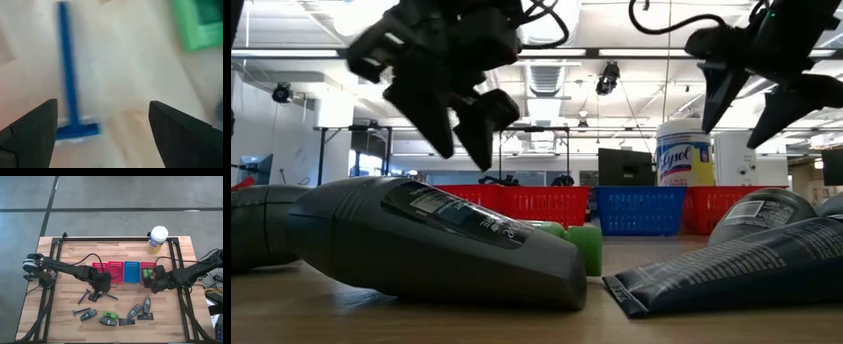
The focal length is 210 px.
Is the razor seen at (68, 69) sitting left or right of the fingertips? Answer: My answer: left.
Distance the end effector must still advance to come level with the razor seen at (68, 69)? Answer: 2.7 in in the pointing direction.
